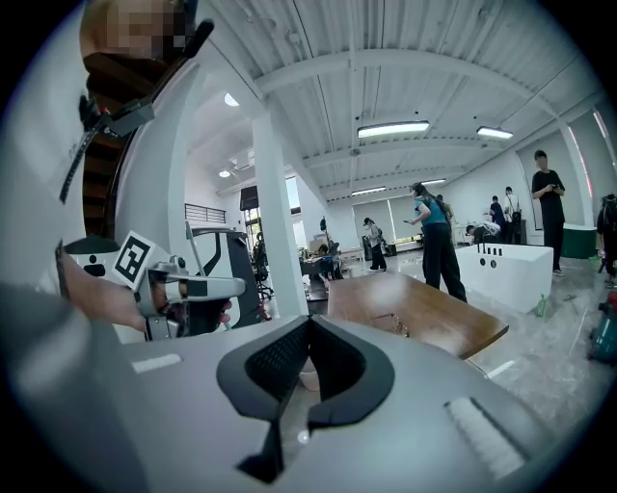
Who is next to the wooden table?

A person in a teal top and dark trousers is standing next to the wooden table.

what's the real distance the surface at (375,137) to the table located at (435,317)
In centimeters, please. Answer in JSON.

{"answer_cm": 303}

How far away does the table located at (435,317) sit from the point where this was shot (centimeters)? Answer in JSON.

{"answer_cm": 41}

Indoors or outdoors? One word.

Indoors

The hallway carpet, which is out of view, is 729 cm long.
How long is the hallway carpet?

729 cm

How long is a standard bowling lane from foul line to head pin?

It is 60 feet, or about 18.3 metres, long.

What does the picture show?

A fisheye view from a gripper shows a bright indoor space with several people standing around, a wooden table and a white tub-like block.

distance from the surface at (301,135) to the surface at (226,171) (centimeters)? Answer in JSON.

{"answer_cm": 535}

